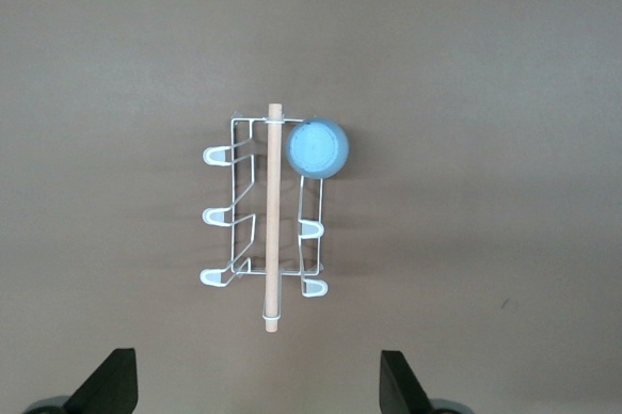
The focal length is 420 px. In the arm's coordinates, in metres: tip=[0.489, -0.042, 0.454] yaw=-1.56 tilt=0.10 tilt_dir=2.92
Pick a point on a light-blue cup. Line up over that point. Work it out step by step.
Light-blue cup: at (317, 147)
Spot straight below the gripper: (283, 205)
Gap right in the picture ~ 0.041 m
Gap up in the picture ~ 0.086 m
Picture right, in the arm's axes = (cos(yaw), sin(yaw)) = (cos(-1.56), sin(-1.56)) = (0.011, -1.000)
Picture up, in the arm's axes = (-sin(yaw), cos(yaw)) = (1.000, 0.011)
Move = gap right * picture right + gap up * picture up = 0.041 * (0.011, -1.000) + 0.086 * (1.000, 0.011) = (0.086, -0.040) m
Target = tip + move = (0.489, -0.042) + (0.086, -0.040) = (0.575, -0.082) m
Distance to move = sqrt(0.086**2 + (-0.040)**2) = 0.095 m
Lined up already (within 0.02 m)? 0.095 >= 0.02, so no
